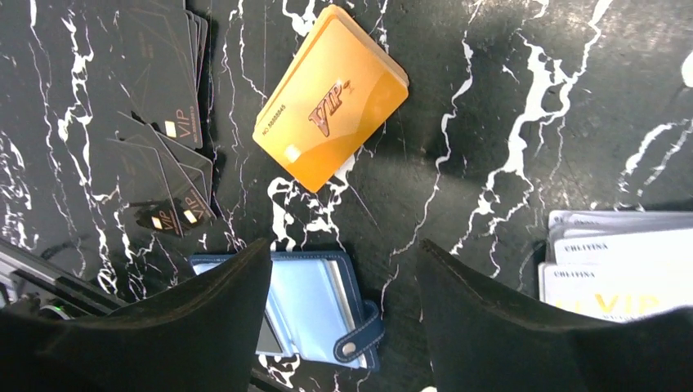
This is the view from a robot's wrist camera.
How much is the width of the orange credit card? Measure in centimetres. Reply in plain English.
The physical width of the orange credit card comes out to 5.9 centimeters.
From this vantage point, how far off is the card holder? Measure in centimetres. Reply in plain English.
The card holder sits 26.8 centimeters from the camera.
Determine the length of the orange credit card. Measure in centimetres. Reply in plain English.
The estimated length of the orange credit card is 9.0 centimeters.
